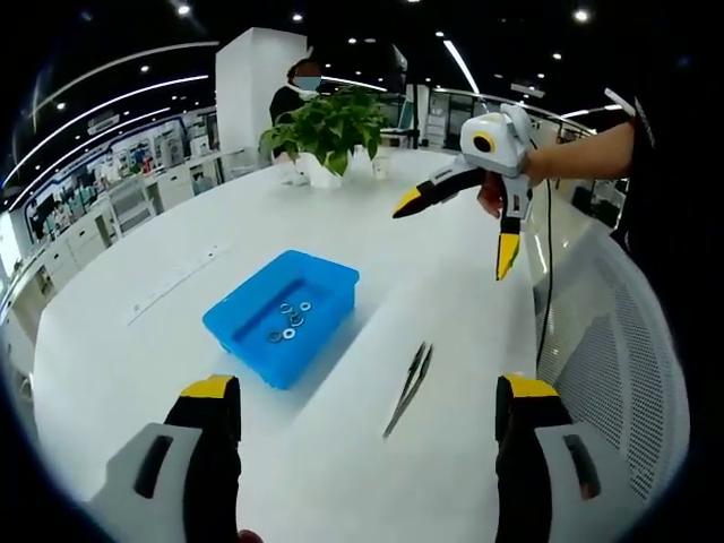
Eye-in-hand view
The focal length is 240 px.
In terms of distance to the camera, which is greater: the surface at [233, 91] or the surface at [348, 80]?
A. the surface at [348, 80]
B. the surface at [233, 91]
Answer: A. the surface at [348, 80]
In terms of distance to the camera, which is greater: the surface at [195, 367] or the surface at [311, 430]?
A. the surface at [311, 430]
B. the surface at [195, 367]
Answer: B. the surface at [195, 367]
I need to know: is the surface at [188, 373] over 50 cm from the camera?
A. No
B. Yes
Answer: A. No
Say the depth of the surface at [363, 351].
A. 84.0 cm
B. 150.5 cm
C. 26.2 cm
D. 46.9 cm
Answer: C. 26.2 cm
